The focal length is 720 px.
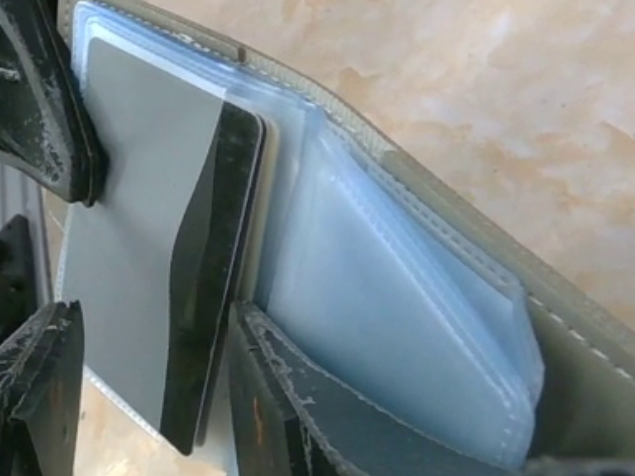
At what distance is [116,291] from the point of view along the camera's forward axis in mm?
169

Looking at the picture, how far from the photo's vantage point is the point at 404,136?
13.82 inches

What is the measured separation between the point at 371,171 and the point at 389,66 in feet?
0.888

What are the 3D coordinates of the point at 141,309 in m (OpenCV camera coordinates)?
(-0.042, 0.017, 0.165)

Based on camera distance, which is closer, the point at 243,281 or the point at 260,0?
the point at 243,281

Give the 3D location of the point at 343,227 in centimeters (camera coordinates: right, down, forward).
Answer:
(0.4, -0.2, 12.6)

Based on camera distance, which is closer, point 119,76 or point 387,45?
point 119,76

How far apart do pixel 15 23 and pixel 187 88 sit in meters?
0.053

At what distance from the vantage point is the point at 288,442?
3.16 inches

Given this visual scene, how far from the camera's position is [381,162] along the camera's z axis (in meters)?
0.122

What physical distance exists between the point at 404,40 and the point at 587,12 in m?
0.092

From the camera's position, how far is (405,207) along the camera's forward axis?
0.119 meters

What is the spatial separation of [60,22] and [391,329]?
0.105 meters

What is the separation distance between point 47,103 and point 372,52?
26.6 centimetres

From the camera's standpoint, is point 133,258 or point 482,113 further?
point 482,113

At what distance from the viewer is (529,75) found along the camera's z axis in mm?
325

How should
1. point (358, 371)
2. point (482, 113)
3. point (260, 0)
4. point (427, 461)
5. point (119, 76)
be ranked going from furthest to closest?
1. point (260, 0)
2. point (482, 113)
3. point (119, 76)
4. point (358, 371)
5. point (427, 461)

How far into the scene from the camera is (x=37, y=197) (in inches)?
22.45

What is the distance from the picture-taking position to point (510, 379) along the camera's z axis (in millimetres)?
107

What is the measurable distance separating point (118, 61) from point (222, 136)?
0.106 ft

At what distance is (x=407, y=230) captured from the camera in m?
0.119

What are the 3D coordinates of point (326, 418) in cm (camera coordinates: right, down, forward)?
(0.1, 2.2, 8.8)

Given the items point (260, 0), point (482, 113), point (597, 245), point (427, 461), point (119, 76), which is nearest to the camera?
point (427, 461)
